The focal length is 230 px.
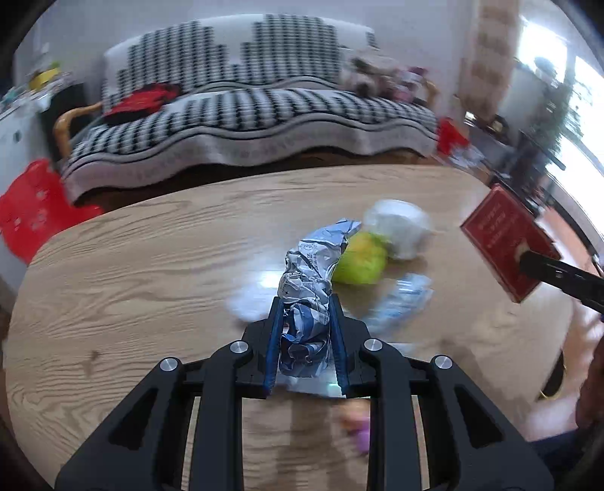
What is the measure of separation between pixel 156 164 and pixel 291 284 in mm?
737

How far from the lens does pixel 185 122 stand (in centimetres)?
59.7

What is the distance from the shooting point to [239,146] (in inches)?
26.82

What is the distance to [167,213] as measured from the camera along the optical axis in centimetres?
32.6

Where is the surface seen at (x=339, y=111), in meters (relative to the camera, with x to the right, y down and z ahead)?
(0.128, -0.472, 0.721)

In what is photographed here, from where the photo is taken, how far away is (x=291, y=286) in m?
0.123

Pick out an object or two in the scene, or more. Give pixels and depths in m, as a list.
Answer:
- pale blue-white wrapper [404, 298]: 0.228 m
- green wad [362, 260]: 0.230 m
- crumpled silver-blue wrapper [315, 272]: 0.133 m

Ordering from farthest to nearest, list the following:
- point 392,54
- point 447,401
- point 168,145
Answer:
point 392,54 > point 168,145 > point 447,401

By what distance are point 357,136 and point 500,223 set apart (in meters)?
0.746

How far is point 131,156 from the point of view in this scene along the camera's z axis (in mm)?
560

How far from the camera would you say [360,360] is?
73mm

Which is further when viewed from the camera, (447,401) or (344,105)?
(344,105)

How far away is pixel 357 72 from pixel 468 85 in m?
1.644

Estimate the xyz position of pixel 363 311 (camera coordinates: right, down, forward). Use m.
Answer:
(0.065, 0.072, 0.240)

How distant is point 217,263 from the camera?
27.1 cm

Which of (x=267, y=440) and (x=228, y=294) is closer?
(x=267, y=440)

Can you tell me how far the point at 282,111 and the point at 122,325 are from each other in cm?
73.5

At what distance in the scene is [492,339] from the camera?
0.685 feet
